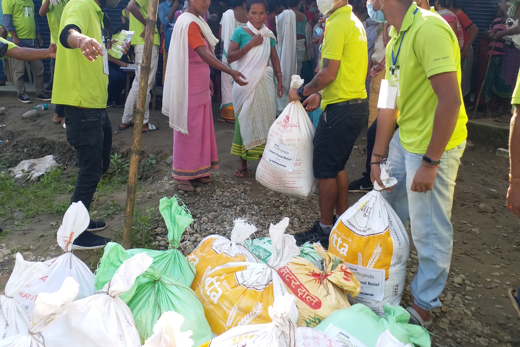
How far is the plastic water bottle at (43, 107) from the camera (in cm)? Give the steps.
Opposite edges: (33, 106), (54, 109)
Real span ≈ 30.7 cm
Span in the image = sqrt((54 - 33)^2 + (109 - 106)^2) = 21 px
Focal length ≈ 430 px
Distance = focal length * real span / span in the image = 430 * 30.7 / 21 = 628.6 cm
